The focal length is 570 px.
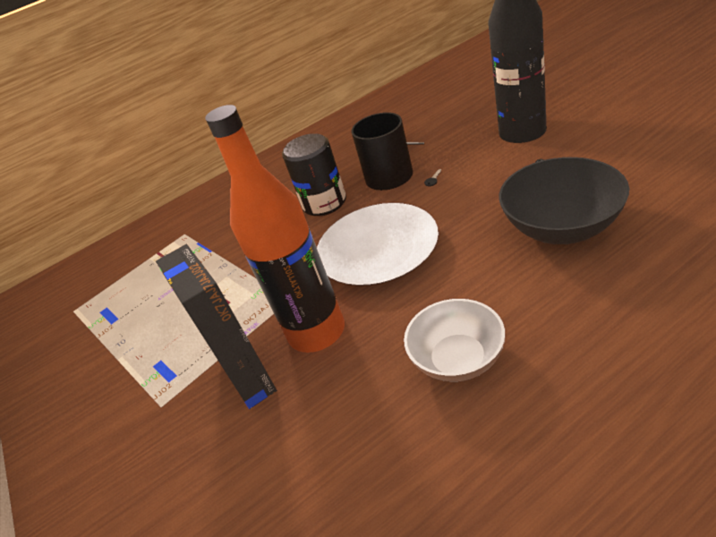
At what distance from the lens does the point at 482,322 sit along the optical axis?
63.3 cm

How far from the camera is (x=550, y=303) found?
65.2 cm

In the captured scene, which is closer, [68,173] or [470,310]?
[470,310]

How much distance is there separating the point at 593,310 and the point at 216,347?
1.350ft

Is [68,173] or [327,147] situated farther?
[68,173]

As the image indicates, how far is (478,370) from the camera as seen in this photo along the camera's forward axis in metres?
0.57

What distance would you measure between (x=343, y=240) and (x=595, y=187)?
34.9 centimetres

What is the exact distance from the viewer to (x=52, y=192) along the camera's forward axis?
1.02 metres

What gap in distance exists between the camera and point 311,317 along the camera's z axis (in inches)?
25.70

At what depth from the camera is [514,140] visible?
0.92 metres

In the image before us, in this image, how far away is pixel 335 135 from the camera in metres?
1.09

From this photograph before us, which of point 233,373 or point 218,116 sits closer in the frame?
point 218,116

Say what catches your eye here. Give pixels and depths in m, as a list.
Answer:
- bottle (277,241): 0.579 m
- mug (382,151): 0.865 m
- bowl (455,339): 0.643 m
- plate (378,243): 0.807 m

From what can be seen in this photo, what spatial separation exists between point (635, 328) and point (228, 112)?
0.47m

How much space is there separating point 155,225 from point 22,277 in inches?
11.08

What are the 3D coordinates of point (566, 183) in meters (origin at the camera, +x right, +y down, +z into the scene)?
(0.282, -0.115, 0.769)

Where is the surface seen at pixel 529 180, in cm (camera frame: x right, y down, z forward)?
(23.3, -12.0, 77.3)

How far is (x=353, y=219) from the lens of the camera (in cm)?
84.3
